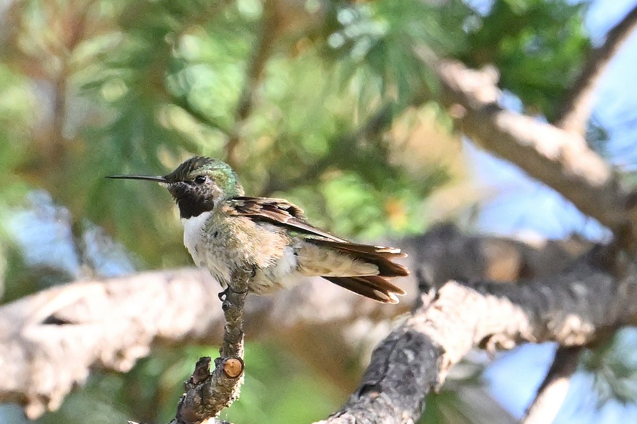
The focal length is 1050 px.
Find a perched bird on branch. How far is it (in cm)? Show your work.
Location: (269, 238)
Endpoints: (109, 177), (402, 293)
Size in pixels = √((402 - 109)² + (293 - 177)²) = 315 px
True size ≈ 9.2 cm
Depth = focal length × true size / size in pixels = 1050 × 9.2 / 315 = 30.7 cm
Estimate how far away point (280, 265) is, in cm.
30.3
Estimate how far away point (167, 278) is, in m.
0.41
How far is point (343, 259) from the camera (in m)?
0.31
